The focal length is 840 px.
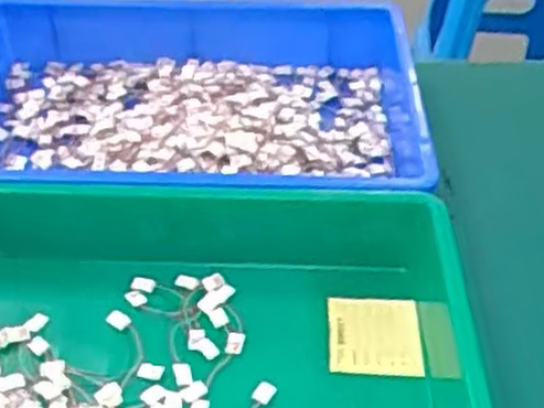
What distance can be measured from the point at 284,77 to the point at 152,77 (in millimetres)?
139

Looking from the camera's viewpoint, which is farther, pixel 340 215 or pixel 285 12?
pixel 285 12

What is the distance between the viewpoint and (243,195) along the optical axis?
0.662m

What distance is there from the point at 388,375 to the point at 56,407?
0.800 ft

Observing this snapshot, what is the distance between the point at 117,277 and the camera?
68.1cm

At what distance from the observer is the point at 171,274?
0.689 m

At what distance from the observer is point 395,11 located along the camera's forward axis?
0.843 meters

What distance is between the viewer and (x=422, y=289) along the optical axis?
698 mm

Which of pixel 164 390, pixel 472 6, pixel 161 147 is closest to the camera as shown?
pixel 164 390

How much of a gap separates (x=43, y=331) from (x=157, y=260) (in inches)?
4.20

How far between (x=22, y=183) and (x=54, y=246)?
0.190 feet

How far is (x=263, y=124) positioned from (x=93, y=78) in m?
0.191

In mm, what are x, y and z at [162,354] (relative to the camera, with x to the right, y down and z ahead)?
(-82, 113, 625)

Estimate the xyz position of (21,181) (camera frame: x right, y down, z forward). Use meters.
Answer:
(-0.198, -0.018, 0.655)

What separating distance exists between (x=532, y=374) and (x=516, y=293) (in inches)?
4.91

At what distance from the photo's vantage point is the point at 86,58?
881 mm

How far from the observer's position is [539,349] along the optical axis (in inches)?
42.64

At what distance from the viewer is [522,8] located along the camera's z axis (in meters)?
2.082

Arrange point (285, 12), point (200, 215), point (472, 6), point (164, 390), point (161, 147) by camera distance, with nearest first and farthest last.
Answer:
point (164, 390)
point (200, 215)
point (161, 147)
point (285, 12)
point (472, 6)

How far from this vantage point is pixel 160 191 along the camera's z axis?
2.165ft

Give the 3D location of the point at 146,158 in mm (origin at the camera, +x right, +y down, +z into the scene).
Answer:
(-112, -41, 742)

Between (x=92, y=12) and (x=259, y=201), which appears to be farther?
(x=92, y=12)

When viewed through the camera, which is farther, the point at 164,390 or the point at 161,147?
the point at 161,147
